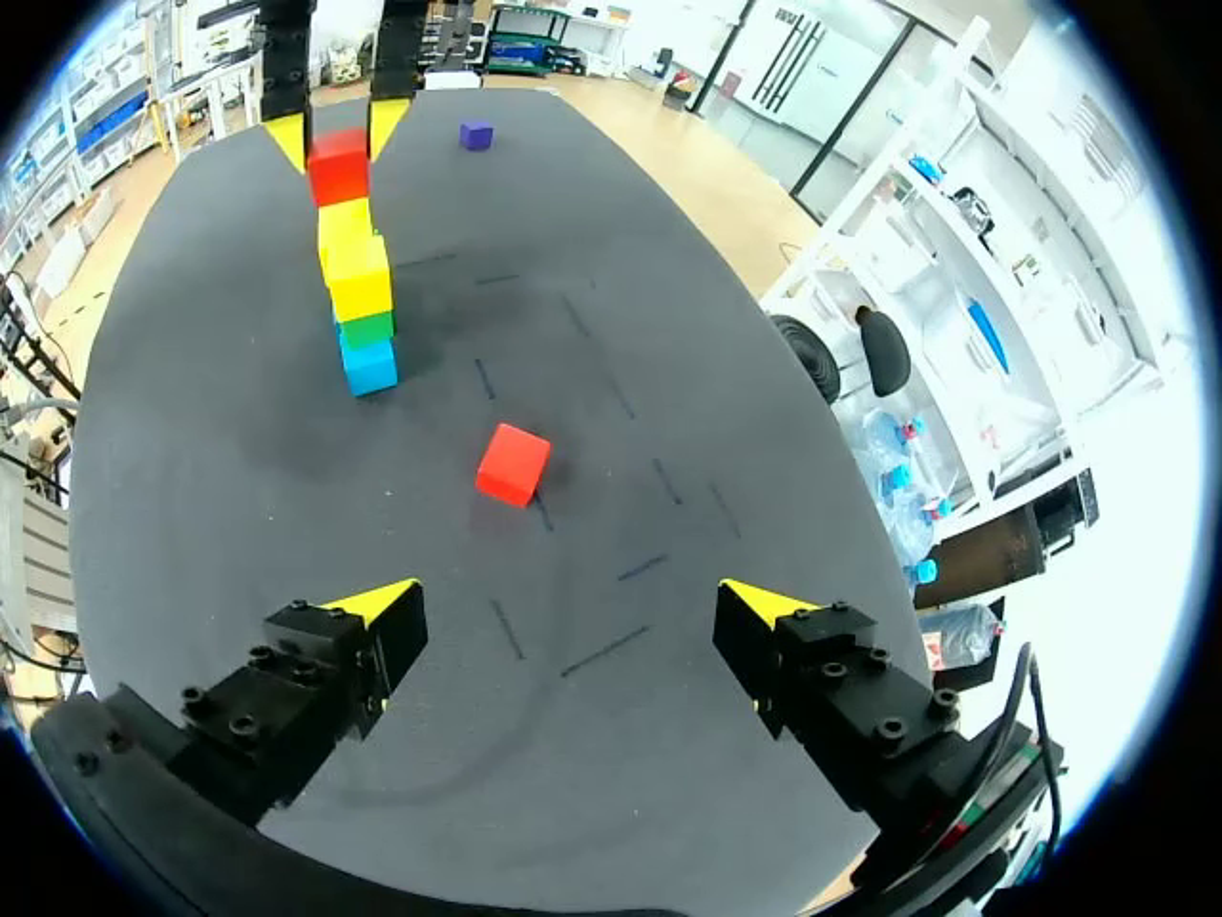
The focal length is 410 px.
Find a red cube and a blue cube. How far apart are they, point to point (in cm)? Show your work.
Red cube: pixel (510, 469), depth ≈ 20.2 cm
Blue cube: pixel (371, 371), depth ≈ 20.9 cm
Difference across the image ≈ 10.2 cm
Depth difference = 20.9 − 20.2 = 0.7 cm
Total distance = √(difference across the image² + depth difference²) = √(10.2² + 0.7²) = 10.2 cm
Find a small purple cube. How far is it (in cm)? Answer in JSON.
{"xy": [478, 132], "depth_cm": 35.3}
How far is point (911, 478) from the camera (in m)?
0.796
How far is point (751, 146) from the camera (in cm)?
245.0
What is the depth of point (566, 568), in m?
0.218
